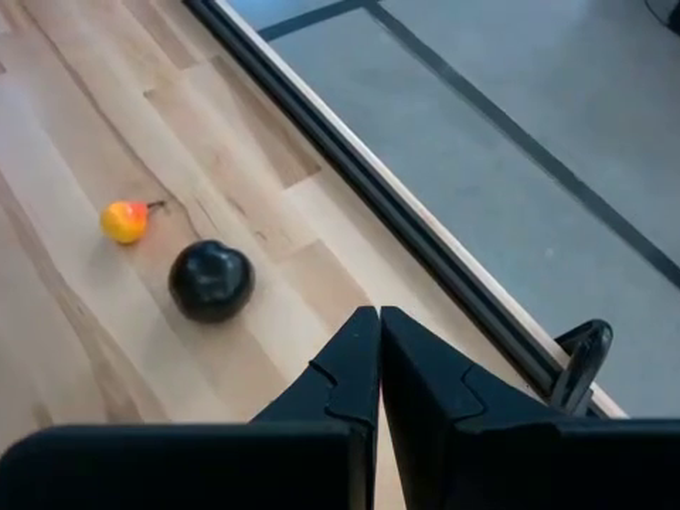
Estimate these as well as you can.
point (377,248) minus point (184,293) depth (millimeters) ... 71
point (169,143) camera distance (millimeters) ... 404
farther item, point (461,85) vs point (259,51) ... point (461,85)
depth to point (381,367) (millimeters) ... 90
